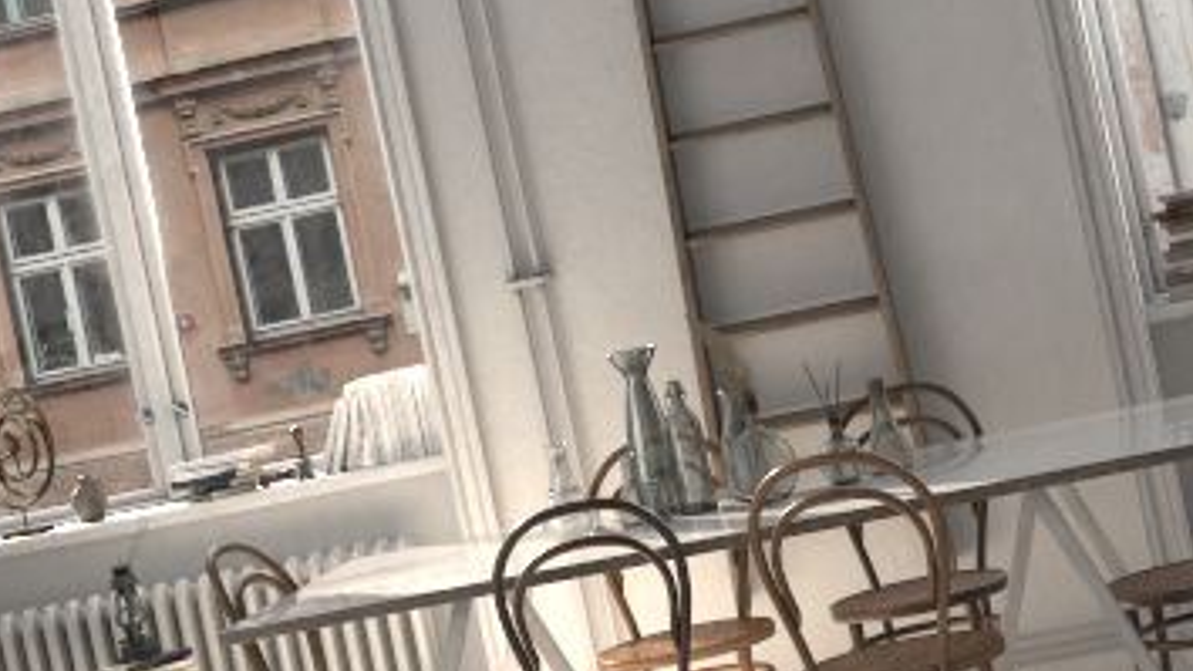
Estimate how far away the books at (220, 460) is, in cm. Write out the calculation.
Edge pixels: (179, 471), (279, 453)
Actual span ~ 28.3 cm
Span in the image = sqrt((279 - 179)**2 + (471 - 453)**2) = 102 px
Focal length ~ 2990 px
Distance = focal length * actual span / span in the image = 2990 * 28.3 / 102 = 829.6 cm
